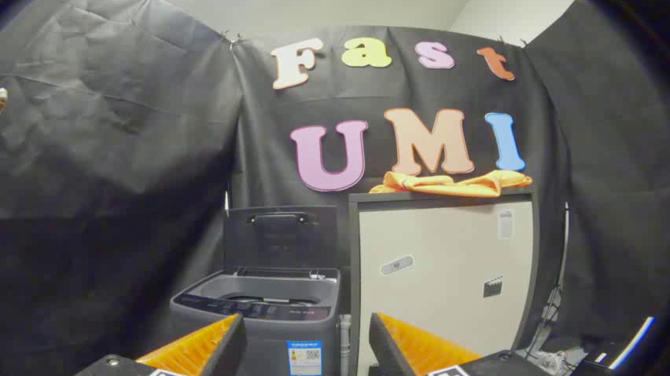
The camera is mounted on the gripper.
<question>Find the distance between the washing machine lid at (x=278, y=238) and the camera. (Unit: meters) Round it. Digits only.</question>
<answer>0.74</answer>
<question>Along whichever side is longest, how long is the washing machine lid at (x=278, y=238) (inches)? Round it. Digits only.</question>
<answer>13</answer>
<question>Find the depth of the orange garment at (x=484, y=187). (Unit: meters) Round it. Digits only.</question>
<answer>0.37</answer>
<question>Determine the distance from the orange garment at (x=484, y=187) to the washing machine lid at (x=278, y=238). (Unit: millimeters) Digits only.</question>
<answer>554</answer>
